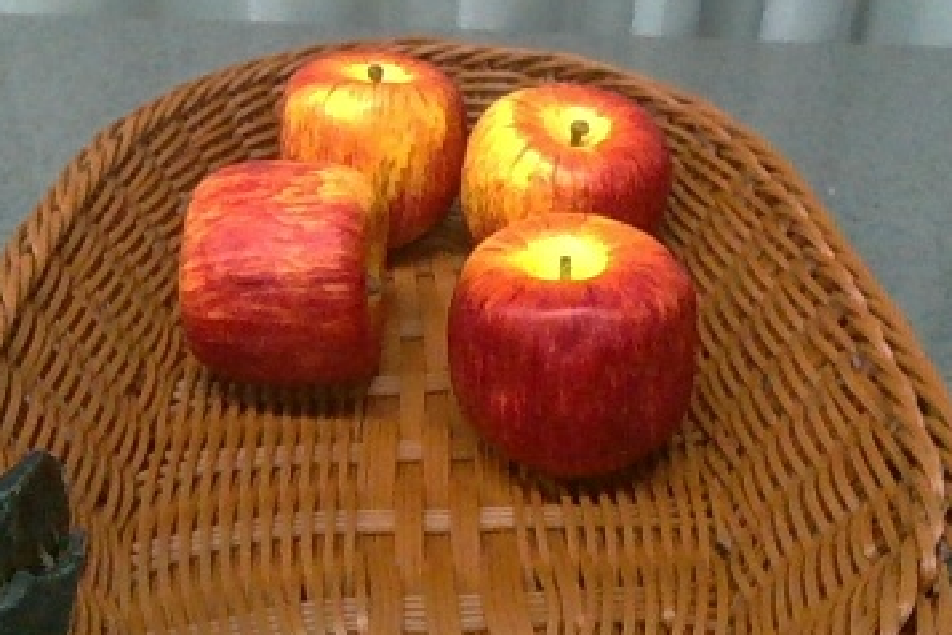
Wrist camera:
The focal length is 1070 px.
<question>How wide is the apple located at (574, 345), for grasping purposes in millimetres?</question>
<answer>64</answer>
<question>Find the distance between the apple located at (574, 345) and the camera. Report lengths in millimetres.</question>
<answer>260</answer>
